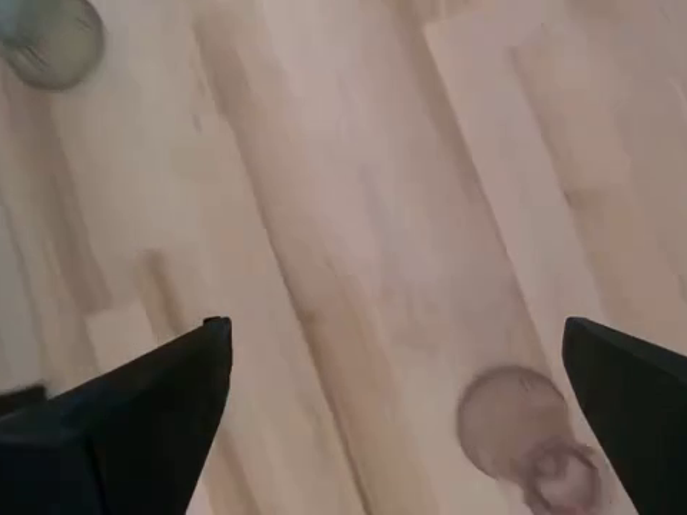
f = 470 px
(1) By how much, and which way, is the pink holder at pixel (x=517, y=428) off to the side of the gripper? Use a full sentence.
Solution: The sideways correction needed to align the end effector with the pink holder is 0.087 m to the right.
(2) Checking: how far is the pink holder from my camera right now? Use a full sentence.
Solution: The pink holder appears at a camera distance of 0.289 m.
